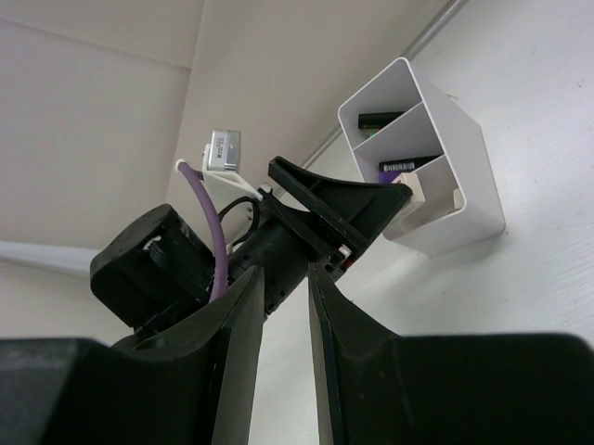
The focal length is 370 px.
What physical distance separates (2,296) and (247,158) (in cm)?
65.3

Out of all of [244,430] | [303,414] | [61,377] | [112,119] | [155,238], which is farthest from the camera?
[112,119]

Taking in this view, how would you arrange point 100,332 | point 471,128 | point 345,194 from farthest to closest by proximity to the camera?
point 100,332, point 471,128, point 345,194

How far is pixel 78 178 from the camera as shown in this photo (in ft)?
2.367

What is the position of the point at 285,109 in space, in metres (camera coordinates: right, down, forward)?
(-0.023, -0.200, 0.636)

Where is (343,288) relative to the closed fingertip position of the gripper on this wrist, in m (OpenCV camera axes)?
(0.068, 0.070, 0.365)

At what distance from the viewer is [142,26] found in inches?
19.62

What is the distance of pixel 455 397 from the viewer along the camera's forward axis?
30mm

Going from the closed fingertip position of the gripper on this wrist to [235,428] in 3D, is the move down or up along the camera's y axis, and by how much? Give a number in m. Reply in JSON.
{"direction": "down", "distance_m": 0.031}

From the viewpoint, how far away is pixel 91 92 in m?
0.576

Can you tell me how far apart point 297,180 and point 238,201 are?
0.053 m

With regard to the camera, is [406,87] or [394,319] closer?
[406,87]

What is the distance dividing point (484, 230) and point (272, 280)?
0.217 m

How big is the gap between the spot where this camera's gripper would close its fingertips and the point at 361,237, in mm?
121

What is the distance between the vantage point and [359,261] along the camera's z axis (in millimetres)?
504

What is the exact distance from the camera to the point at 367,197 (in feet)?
0.930

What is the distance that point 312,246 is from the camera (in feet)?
0.847

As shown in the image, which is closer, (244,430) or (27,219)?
(244,430)

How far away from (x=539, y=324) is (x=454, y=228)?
106 mm

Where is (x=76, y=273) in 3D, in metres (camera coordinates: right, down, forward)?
(-0.586, 0.129, 0.959)

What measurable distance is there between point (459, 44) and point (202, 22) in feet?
1.142

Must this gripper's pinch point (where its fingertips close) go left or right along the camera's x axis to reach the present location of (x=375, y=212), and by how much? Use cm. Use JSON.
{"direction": "right", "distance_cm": 6.3}

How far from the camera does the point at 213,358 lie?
6.9cm

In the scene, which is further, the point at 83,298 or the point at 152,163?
the point at 83,298

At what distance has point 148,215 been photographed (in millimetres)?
243

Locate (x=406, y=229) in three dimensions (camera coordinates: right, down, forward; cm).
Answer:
(11.5, 0.5, 39.5)

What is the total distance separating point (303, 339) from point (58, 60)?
0.546 meters
